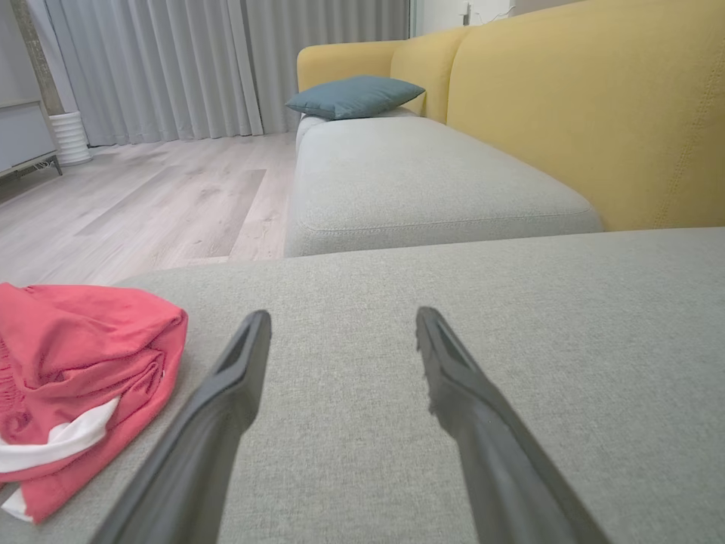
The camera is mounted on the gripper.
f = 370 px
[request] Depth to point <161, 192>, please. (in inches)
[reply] It's about 77.7in away.
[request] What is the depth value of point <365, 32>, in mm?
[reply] Around 3268mm.
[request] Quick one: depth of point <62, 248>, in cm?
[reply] Roughly 138.1cm from the viewpoint.
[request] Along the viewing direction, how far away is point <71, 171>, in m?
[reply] About 2.541m from the camera.
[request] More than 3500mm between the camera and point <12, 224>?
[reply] no
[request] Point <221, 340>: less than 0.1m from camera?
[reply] no
